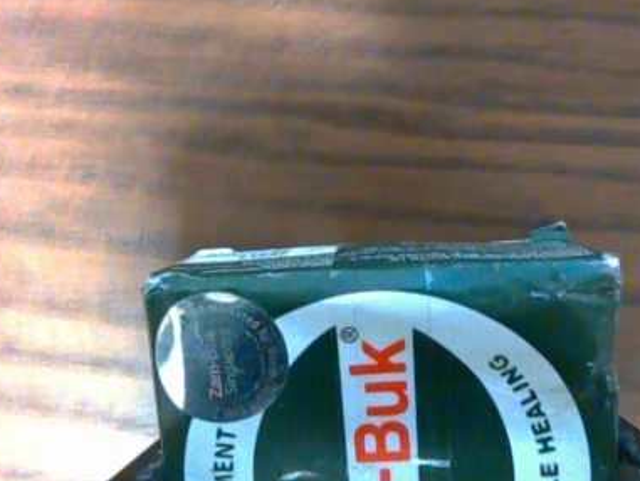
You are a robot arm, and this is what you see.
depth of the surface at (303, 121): 9.3 cm.
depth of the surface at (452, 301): 6.5 cm.
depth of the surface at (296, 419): 6.9 cm.
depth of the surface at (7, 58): 9.8 cm.
